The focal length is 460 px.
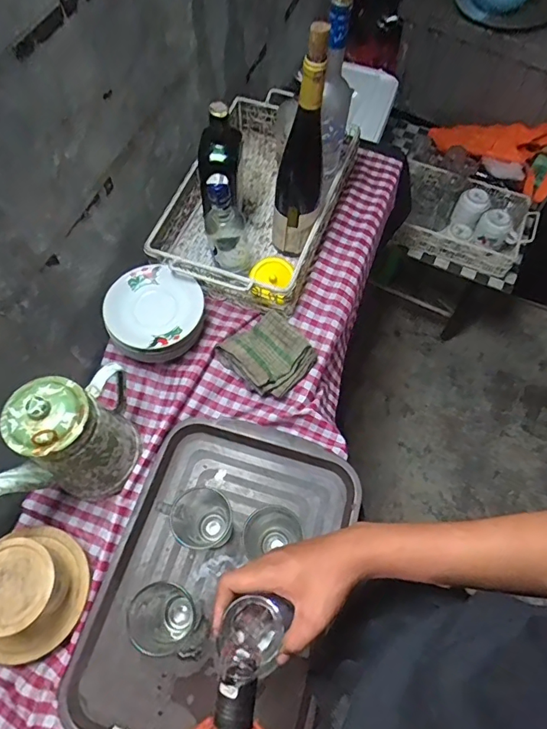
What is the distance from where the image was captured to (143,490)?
0.673m

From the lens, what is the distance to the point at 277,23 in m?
1.001

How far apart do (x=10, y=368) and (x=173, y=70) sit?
0.500 m

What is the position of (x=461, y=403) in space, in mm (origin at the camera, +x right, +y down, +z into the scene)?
(639, 134, 1569)

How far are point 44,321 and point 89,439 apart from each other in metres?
0.180

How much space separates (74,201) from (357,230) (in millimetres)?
480

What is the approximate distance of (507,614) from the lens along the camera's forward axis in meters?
0.350

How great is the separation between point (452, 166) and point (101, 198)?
3.325ft

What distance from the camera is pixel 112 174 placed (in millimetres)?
649

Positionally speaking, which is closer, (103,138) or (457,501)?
(103,138)

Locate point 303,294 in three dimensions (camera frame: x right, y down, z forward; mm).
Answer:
(51, -119, 783)

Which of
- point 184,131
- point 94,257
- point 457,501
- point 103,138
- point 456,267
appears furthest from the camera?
point 457,501

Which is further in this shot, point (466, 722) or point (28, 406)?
point (28, 406)

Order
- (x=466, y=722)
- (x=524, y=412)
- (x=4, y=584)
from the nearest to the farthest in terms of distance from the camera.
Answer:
(x=466, y=722)
(x=4, y=584)
(x=524, y=412)

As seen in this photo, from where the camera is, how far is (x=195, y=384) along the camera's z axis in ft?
2.363

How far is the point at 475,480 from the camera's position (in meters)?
1.469

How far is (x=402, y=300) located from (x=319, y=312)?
3.069 feet

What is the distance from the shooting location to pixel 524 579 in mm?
395

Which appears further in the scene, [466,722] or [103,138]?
[103,138]

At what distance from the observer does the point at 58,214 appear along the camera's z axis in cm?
56.9

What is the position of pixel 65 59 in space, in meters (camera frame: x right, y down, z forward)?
(-0.228, -0.333, 0.503)

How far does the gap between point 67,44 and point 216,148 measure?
0.812 feet

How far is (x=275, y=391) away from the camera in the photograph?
699 millimetres
